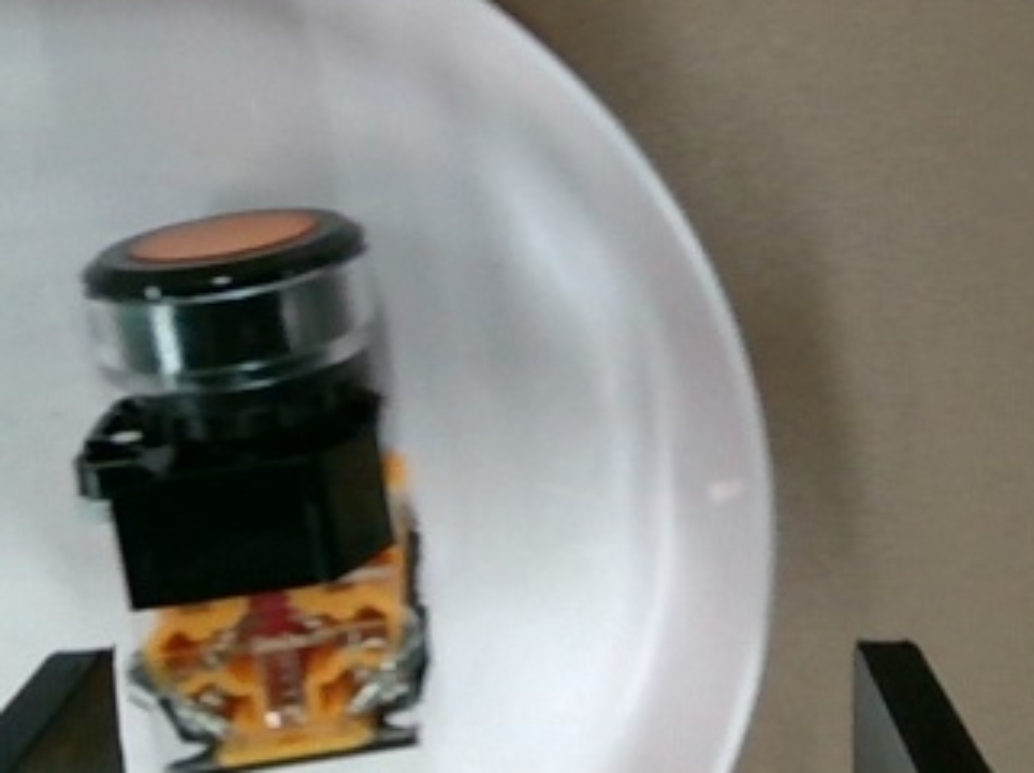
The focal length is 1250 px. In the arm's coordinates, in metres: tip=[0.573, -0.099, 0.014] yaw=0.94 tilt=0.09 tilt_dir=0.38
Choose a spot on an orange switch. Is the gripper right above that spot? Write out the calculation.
Orange switch: at (246, 462)
Where the gripper would land: (483, 619)
Offset right in the picture: about -0.028 m
Offset up in the picture: about 0.034 m
Picture right, in the arm's axes = (cos(yaw), sin(yaw)) = (cos(0.94), sin(0.94)) = (0.590, 0.808)
Picture up, in the arm's axes = (-sin(yaw), cos(yaw)) = (-0.808, 0.590)
Move = offset right * picture right + offset up * picture up = -0.028 * (0.590, 0.808) + 0.034 * (-0.808, 0.590) = (-0.044, -0.003) m
Target = tip + move = (0.573, -0.099) + (-0.044, -0.003) = (0.529, -0.102) m
Length of the move = sqrt((-0.044)^2 + (-0.003)^2) = 0.044 m
Lined up (within 0.02 m)? 0.044 >= 0.02, so no
